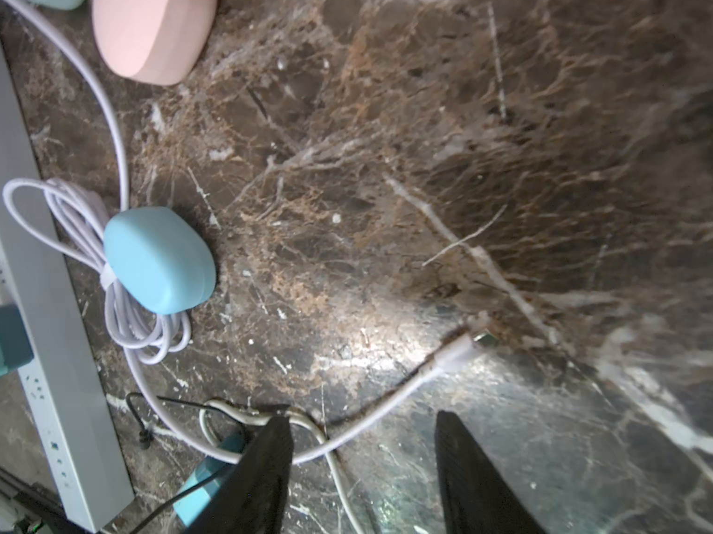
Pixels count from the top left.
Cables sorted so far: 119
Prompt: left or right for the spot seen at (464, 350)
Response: right

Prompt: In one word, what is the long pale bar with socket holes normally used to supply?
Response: Electricity

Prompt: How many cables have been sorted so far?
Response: So far, 119 cables have been sorted.

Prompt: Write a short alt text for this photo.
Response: A gripper reaches over a brown marbled surface scattered with cables and pastel-coloured objects.

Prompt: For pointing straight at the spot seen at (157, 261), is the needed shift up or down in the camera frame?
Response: up

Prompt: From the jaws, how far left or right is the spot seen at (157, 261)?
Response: 9.7 cm left

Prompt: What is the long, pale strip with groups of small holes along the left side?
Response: a power strip

